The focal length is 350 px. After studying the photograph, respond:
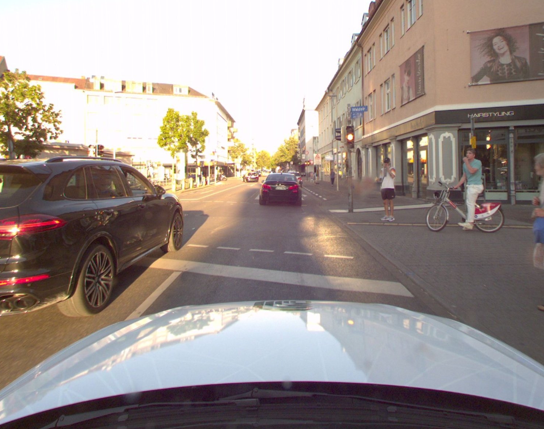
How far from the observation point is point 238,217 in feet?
38.1

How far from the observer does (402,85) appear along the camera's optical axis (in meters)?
17.4

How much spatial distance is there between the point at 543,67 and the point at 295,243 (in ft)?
40.5

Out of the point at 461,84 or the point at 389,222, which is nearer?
the point at 389,222

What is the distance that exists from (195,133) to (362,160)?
20.3 metres

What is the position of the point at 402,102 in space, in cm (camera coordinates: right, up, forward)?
(667, 562, 1738)

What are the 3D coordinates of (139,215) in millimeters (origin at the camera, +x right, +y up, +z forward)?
(-1872, 7, 5093)

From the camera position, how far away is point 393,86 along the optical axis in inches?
754

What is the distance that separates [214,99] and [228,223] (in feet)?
219

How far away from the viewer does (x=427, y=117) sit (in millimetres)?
14604

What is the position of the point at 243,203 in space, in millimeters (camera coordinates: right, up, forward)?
(-1324, 531, 16335)

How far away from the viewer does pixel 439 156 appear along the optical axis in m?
14.1

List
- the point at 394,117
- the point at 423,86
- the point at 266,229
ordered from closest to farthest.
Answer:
the point at 266,229 < the point at 423,86 < the point at 394,117

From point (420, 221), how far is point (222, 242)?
576 centimetres

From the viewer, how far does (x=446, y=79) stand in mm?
13620

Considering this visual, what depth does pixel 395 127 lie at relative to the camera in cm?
1848

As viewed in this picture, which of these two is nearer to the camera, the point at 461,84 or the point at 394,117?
the point at 461,84

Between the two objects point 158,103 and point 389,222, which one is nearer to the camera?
point 389,222

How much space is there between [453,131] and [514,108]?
220 centimetres

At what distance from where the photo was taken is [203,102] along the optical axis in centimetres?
7099

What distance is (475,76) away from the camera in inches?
522

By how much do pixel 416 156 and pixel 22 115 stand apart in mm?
22694

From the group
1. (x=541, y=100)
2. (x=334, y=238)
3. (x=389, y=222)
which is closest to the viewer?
(x=334, y=238)
